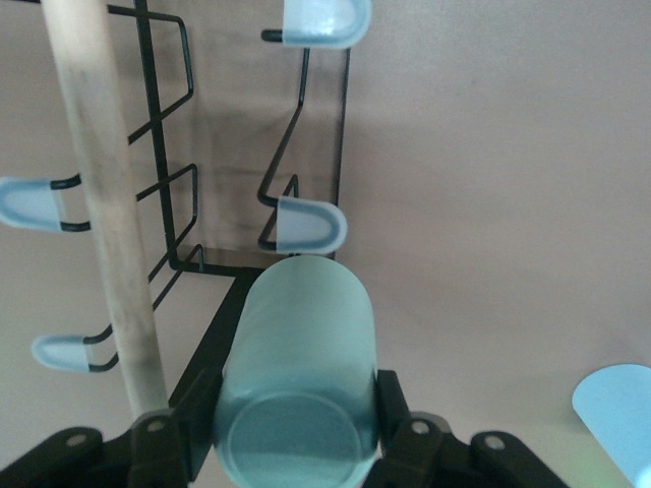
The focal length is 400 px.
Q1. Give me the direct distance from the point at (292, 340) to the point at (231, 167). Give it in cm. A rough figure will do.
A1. 18 cm.

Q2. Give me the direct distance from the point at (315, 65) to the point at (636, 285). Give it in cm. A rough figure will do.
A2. 29 cm.

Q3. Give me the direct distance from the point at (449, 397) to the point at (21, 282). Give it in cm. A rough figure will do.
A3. 40 cm.

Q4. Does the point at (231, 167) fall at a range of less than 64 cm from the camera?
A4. Yep.

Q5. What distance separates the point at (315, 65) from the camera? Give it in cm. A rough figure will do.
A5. 25 cm.

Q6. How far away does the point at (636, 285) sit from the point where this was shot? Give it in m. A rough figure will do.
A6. 0.30 m.

